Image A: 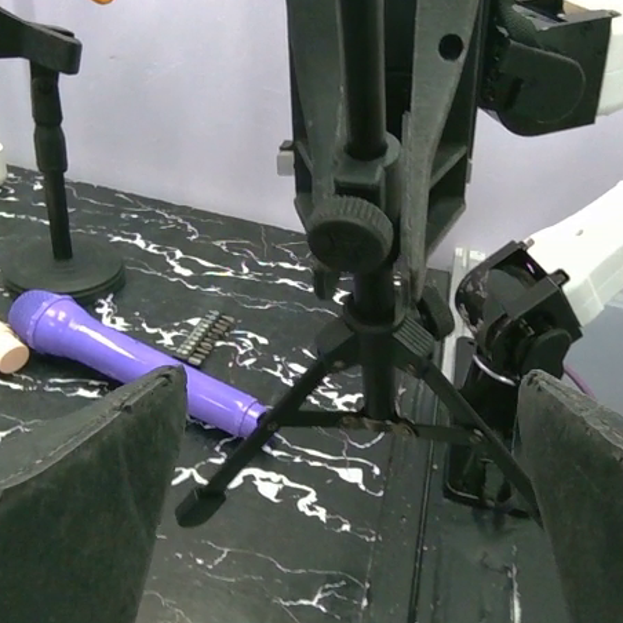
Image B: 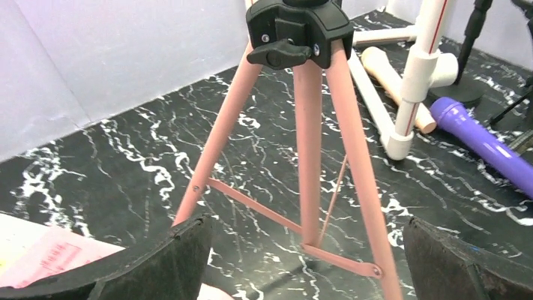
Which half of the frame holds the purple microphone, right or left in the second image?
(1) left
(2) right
(2)
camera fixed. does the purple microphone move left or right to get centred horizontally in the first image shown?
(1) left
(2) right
(2)
